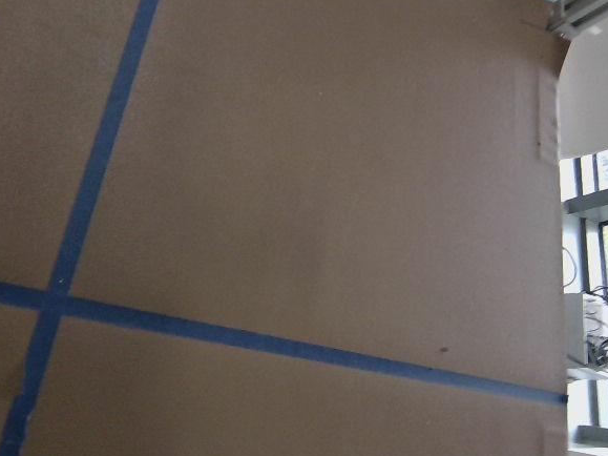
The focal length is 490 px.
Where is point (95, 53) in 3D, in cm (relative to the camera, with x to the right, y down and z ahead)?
(-11.9, -10.0, 27.8)

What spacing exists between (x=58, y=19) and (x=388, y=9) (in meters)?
0.255

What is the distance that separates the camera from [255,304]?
0.966 ft

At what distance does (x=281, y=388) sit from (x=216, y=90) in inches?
7.46

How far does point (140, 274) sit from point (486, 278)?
0.272m

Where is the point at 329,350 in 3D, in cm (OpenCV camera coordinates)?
(1.6, 7.9, 31.2)

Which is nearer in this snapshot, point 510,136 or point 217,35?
point 217,35

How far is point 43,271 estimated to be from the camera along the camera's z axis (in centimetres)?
24.3

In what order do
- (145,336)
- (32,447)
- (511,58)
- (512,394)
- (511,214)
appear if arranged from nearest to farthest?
(32,447)
(145,336)
(512,394)
(511,214)
(511,58)

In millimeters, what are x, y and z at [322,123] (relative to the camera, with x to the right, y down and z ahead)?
(14, -75, 347)

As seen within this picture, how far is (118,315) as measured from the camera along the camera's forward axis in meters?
0.256

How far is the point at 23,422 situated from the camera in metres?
0.227

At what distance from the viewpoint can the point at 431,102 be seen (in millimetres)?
407

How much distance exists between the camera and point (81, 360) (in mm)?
243

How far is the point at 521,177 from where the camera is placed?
17.56 inches

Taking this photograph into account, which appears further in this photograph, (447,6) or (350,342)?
(447,6)

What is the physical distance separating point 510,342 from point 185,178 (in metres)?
0.289

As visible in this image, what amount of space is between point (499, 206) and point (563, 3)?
0.245 m

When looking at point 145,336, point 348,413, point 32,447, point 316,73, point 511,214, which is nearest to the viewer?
point 32,447

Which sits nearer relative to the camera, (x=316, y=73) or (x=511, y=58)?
(x=316, y=73)

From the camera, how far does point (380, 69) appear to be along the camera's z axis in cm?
38.6

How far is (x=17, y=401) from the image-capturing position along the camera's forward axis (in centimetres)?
22.7

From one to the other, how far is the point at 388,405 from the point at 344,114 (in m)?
0.207
